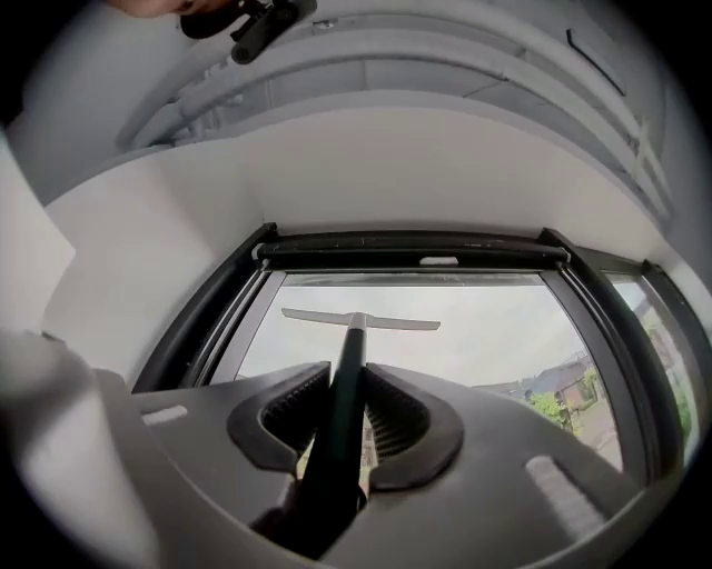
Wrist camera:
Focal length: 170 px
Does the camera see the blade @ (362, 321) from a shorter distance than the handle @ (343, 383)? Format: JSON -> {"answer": false}
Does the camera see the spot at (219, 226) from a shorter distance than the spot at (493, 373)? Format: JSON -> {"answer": false}
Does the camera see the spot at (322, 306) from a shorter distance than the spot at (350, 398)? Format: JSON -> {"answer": false}
